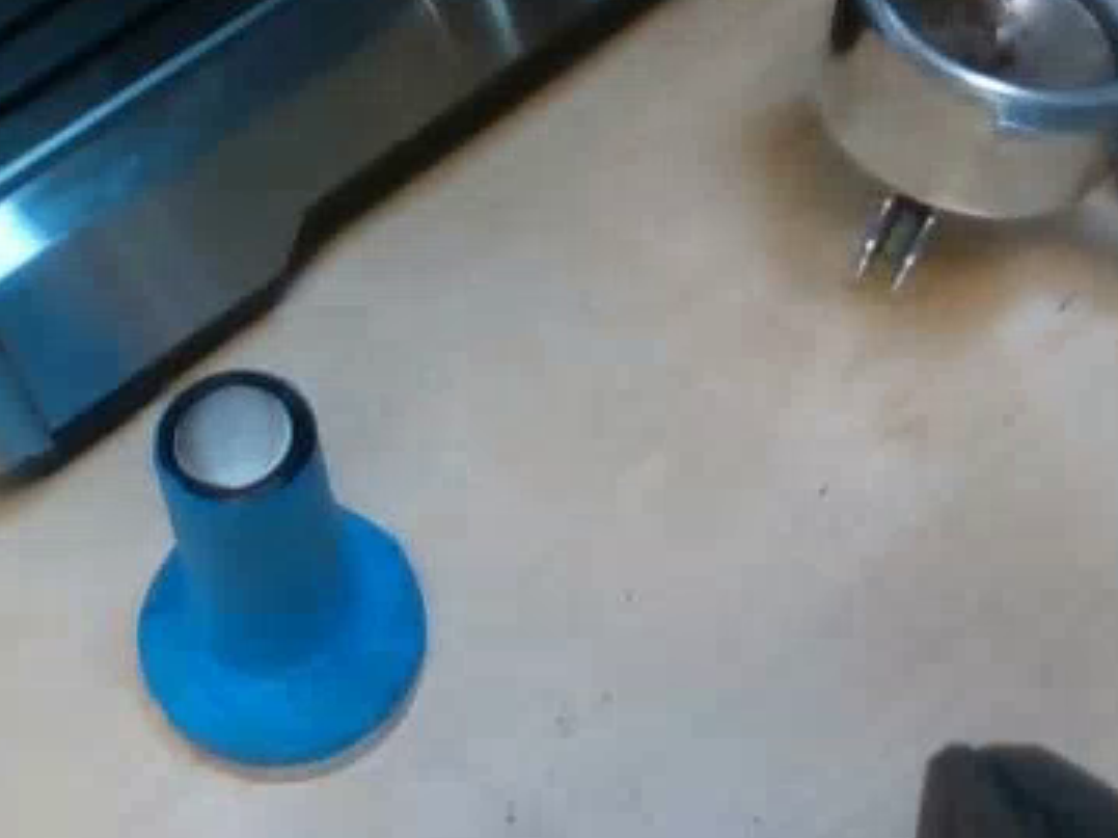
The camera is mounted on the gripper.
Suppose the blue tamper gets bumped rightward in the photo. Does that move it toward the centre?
yes
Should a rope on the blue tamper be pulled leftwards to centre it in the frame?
no
